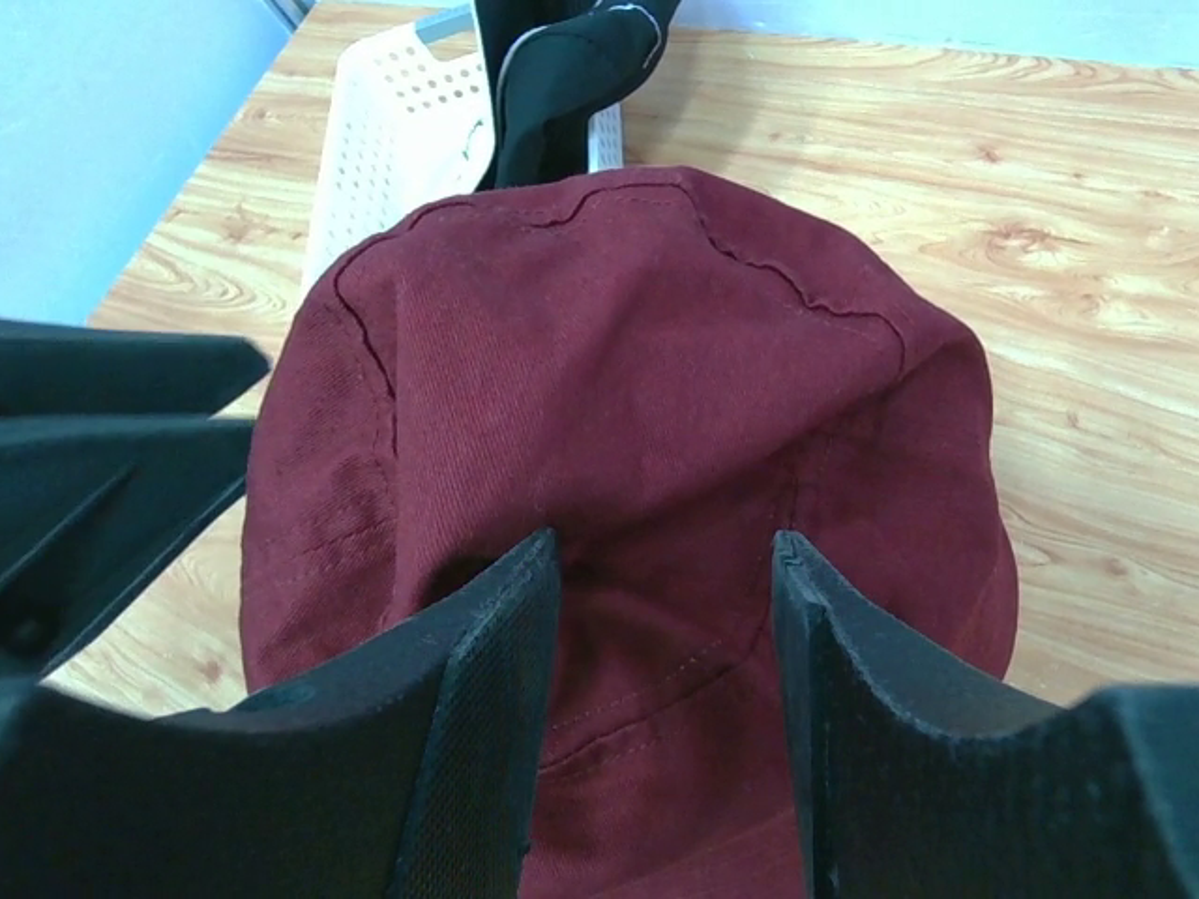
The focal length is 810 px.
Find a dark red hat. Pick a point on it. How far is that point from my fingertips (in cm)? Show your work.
Where the fingertips would meet: at (668, 551), depth ≈ 14.9 cm
Dark red hat: at (617, 356), depth ≈ 14.5 cm
Ahead = object depth - fingertip depth = 14.5 - 14.9 = -0.4 cm
Right of the fingertips ≈ -0.9 cm
Down from the fingertips ≈ -3.5 cm
Straight-line distance = sqrt(ahead^2 + right^2 + down^2) = sqrt((-0.4)^2 + (-0.9)^2 + (-3.5)^2) = 3.6 cm
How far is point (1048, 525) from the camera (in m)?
0.421
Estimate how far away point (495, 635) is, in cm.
10.2
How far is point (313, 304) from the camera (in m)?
0.163
